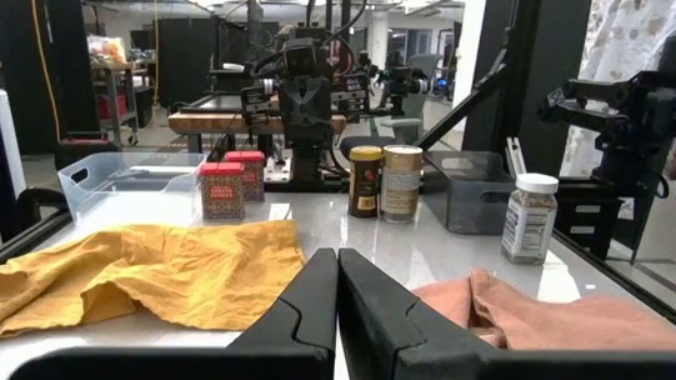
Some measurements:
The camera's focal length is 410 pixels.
Query: Suppose the image is mirrored so that its top and bottom trade places. Is the lid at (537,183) then on the left or right side?
Result: Right
Query: If the gripper moves left in the camera's view, relative to the lid is it heading away from it or toward it?
Result: Away from it
